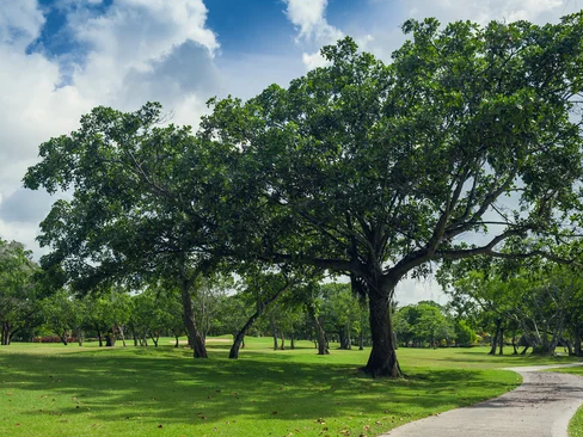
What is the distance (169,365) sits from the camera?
26783 millimetres

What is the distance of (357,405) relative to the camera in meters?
14.8

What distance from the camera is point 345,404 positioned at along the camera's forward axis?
15.0 meters

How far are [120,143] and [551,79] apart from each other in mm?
16426

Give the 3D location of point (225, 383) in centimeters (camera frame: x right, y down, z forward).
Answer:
(-243, 606, 2004)

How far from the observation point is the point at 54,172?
22026mm

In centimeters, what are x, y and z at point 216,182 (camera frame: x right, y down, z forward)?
(-278, -136, 2026)

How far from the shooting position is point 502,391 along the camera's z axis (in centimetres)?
1976

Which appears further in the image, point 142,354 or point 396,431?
point 142,354

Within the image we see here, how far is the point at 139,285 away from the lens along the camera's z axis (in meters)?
28.5

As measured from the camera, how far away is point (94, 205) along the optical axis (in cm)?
2424

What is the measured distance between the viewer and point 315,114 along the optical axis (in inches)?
815

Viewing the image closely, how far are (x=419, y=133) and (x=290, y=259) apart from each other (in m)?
8.60

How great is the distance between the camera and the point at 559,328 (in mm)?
53906

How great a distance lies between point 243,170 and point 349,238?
6.86 meters

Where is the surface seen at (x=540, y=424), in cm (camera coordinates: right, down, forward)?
(520, 430, 1154)

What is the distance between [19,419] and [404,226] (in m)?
16.7

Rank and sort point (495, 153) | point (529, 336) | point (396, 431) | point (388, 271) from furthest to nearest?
1. point (529, 336)
2. point (388, 271)
3. point (495, 153)
4. point (396, 431)

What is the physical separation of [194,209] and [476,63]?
12.2 metres

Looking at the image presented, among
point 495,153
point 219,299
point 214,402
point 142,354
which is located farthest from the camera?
point 219,299

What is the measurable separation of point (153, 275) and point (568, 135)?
19.6 m

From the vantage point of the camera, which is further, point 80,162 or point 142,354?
point 142,354

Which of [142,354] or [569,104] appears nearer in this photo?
[569,104]
